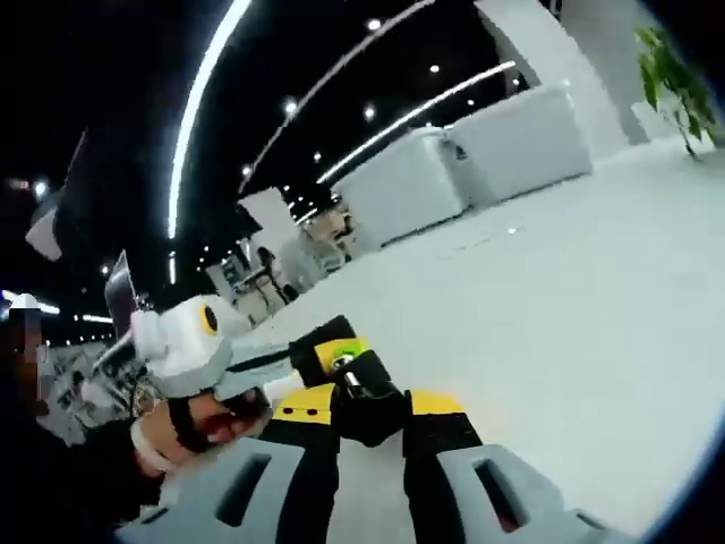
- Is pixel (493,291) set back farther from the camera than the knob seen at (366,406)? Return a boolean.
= true
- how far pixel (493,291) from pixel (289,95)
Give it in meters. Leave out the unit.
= 3.497
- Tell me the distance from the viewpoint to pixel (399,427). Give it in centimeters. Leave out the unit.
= 10.3
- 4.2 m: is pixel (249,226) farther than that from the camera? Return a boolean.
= false
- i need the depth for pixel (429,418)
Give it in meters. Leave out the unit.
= 0.081
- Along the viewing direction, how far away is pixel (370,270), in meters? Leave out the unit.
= 0.577
